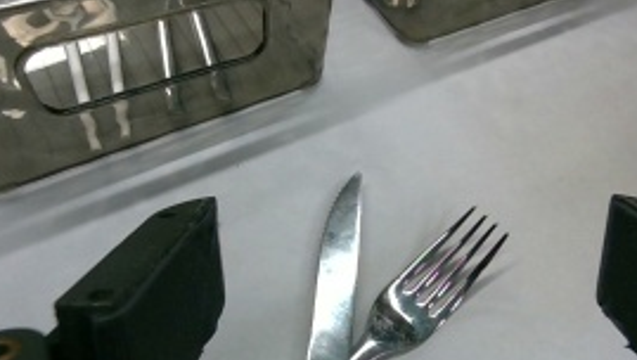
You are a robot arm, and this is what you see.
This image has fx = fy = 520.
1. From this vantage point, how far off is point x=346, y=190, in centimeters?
21.3 centimeters
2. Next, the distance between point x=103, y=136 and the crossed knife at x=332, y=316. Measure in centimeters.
11.0 centimeters
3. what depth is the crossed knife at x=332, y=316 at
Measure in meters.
0.184 meters
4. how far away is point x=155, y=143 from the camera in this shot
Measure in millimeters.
223 millimeters
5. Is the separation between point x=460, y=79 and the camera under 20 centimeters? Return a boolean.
False
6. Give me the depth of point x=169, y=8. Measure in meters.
0.174 meters
